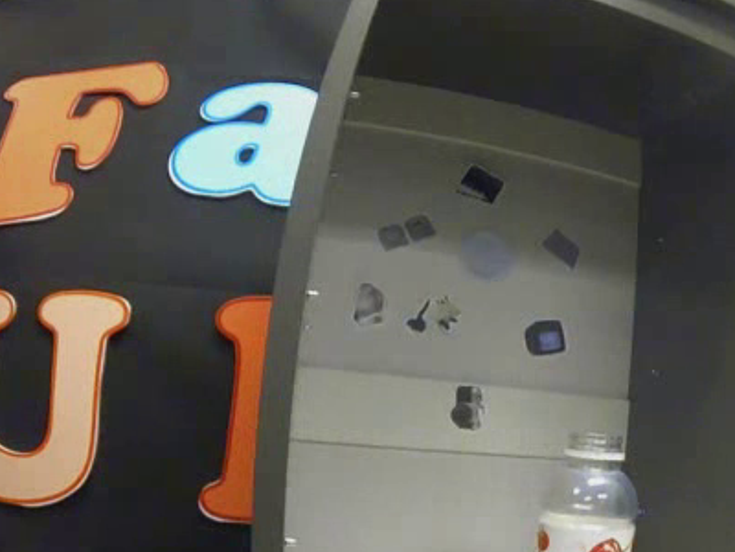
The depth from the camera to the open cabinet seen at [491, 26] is 48.5 cm.
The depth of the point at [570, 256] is 61.0 cm.
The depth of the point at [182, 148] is 78.2 cm.
